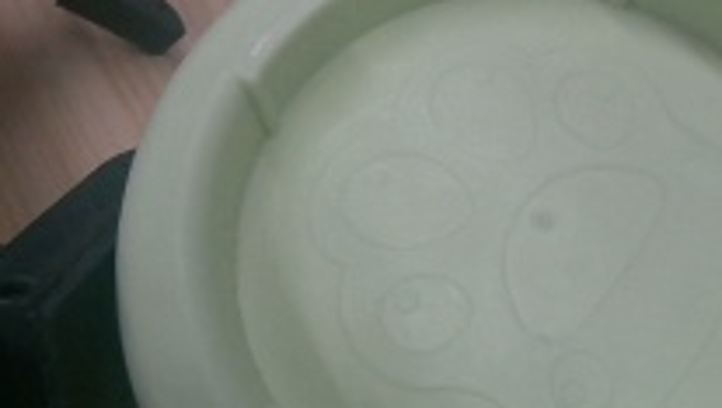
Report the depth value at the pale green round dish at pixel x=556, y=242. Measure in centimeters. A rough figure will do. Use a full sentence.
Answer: The distance from the camera to the pale green round dish at pixel x=556, y=242 comes out to 7 cm.
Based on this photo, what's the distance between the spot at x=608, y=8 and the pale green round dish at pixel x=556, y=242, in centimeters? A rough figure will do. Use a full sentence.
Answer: The spot at x=608, y=8 and the pale green round dish at pixel x=556, y=242 sit about 3 cm from each other.
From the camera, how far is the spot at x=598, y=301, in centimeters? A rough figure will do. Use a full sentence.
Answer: Looking through the camera, the spot at x=598, y=301 is about 7 cm away.
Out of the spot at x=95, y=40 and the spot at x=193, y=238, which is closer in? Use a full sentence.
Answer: In the comparison between the spot at x=95, y=40 and the spot at x=193, y=238, the closer to the camera is the spot at x=193, y=238.
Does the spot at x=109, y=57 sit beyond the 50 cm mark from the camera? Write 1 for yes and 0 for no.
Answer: 0
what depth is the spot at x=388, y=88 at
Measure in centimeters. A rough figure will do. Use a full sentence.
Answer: Along the camera's viewing axis, the spot at x=388, y=88 is 8 cm out.
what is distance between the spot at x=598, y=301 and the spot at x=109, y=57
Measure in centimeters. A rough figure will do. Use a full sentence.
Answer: The spot at x=109, y=57 lies at a distance from the spot at x=598, y=301 of about 26 cm.
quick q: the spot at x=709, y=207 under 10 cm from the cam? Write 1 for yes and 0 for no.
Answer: 1
